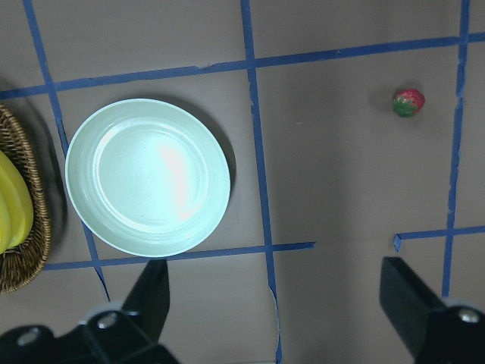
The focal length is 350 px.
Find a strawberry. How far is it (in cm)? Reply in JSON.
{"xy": [408, 102], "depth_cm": 38.8}
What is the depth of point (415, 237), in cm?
46.8
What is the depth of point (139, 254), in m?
0.453
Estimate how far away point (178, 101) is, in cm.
42.1
